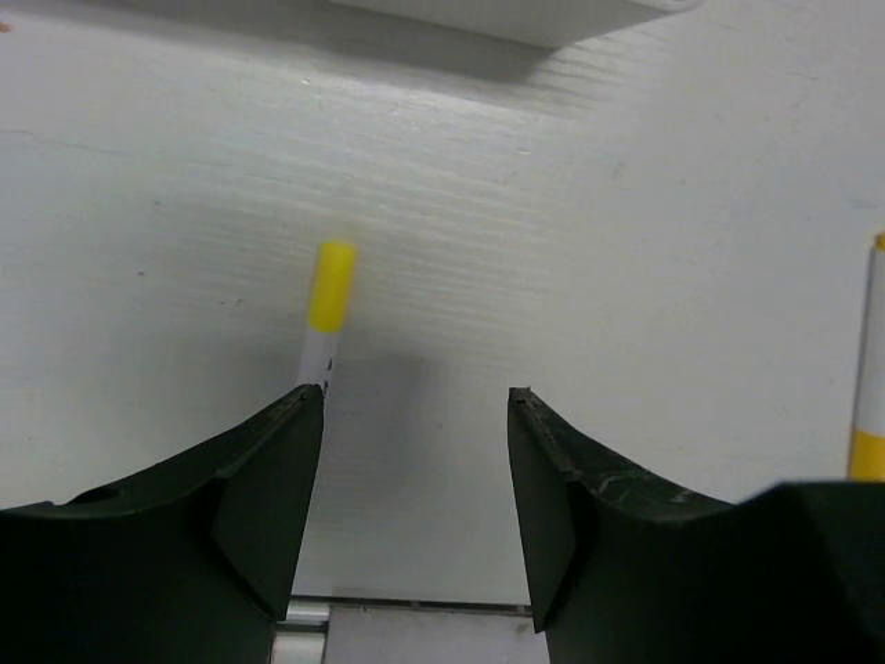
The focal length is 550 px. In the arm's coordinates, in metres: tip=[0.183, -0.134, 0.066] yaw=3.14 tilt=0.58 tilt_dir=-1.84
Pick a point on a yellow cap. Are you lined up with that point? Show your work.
Yellow cap: at (328, 284)
Where the gripper would land: (392, 331)
Offset right in the image ≈ -0.023 m
Offset up in the image ≈ 0.020 m
Image right, in the arm's axes = (cos(yaw), sin(yaw)) = (cos(3.14), sin(3.14)) = (-1.000, 0.002)
Image up, in the arm's axes = (-sin(yaw), cos(yaw)) = (-0.002, -1.000)
Move = offset right × image right + offset up × image up = -0.023 × (-1.000, 0.002) + 0.020 × (-0.002, -1.000) = (0.023, -0.020) m
Target = tip + move = (0.183, -0.134) + (0.023, -0.020) = (0.206, -0.154) m
Distance to move = √(0.023² + (-0.020)²) = 0.030 m
Lined up (within 0.02 m)? 0.030 ≥ 0.02, so no
